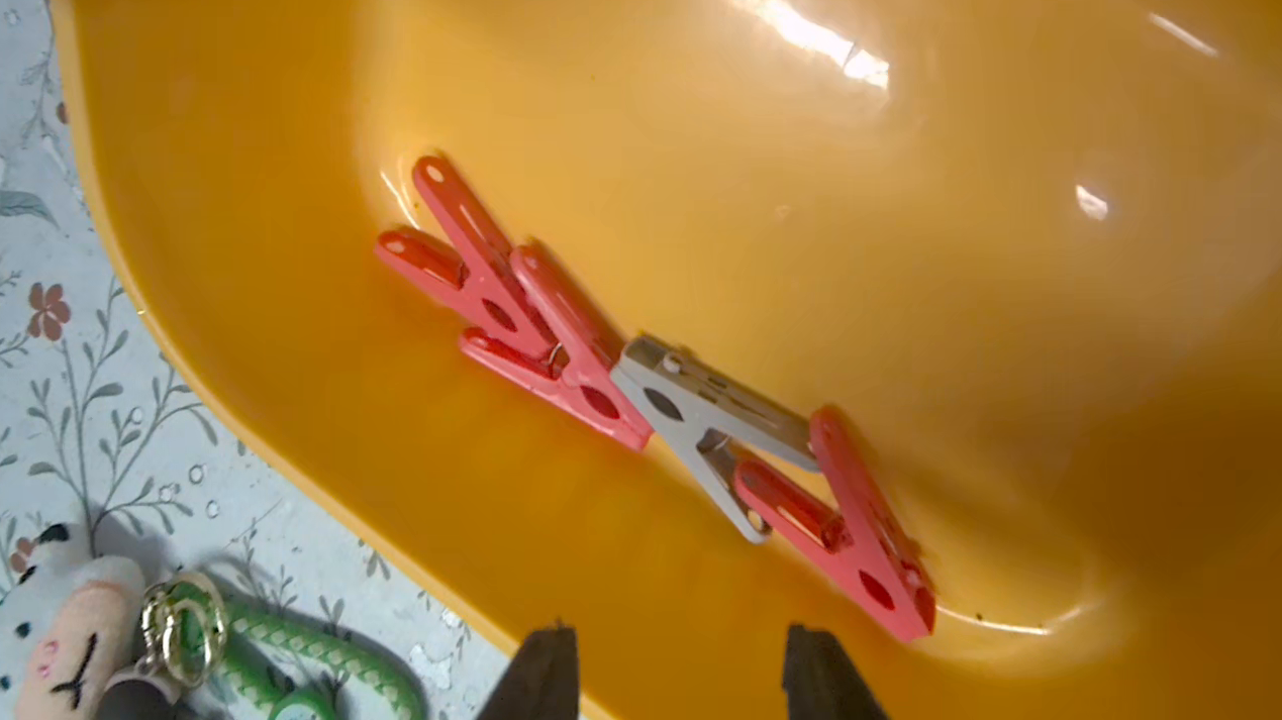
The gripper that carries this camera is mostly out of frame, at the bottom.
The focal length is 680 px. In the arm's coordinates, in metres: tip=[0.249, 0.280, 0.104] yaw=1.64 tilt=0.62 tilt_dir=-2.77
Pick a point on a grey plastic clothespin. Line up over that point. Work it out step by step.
Grey plastic clothespin: at (702, 411)
Where the gripper would land: (745, 543)
Offset right in the image ≈ -0.009 m
Offset up in the image ≈ 0.031 m
Image right, in the arm's axes = (cos(yaw), sin(yaw)) = (cos(1.64), sin(1.64)) = (-0.069, 0.998)
Image up, in the arm's axes = (-sin(yaw), cos(yaw)) = (-0.998, -0.069)
Move = offset right × image right + offset up × image up = -0.009 × (-0.069, 0.998) + 0.031 × (-0.998, -0.069) = (-0.030, -0.011) m
Goal = tip + move = (0.249, 0.280) + (-0.030, -0.011) = (0.219, 0.269) m
Distance to move = √((-0.030)² + (-0.011)²) = 0.032 m
Already lined up (within 0.02 m)? 0.032 ≥ 0.02, so no
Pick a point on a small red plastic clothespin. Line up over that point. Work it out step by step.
Small red plastic clothespin: at (467, 277)
Where the gripper would land: (745, 543)
Offset right in the image ≈ -0.073 m
Offset up in the image ≈ 0.062 m
Image right, in the arm's axes = (cos(yaw), sin(yaw)) = (cos(1.64), sin(1.64)) = (-0.069, 0.998)
Image up, in the arm's axes = (-sin(yaw), cos(yaw)) = (-0.998, -0.069)
Move = offset right × image right + offset up × image up = -0.073 × (-0.069, 0.998) + 0.062 × (-0.998, -0.069) = (-0.057, -0.077) m
Goal = tip + move = (0.249, 0.280) + (-0.057, -0.077) = (0.192, 0.203) m
Distance to move = √((-0.057)² + (-0.077)²) = 0.096 m
Already lined up (within 0.02 m)? 0.096 ≥ 0.02, so no
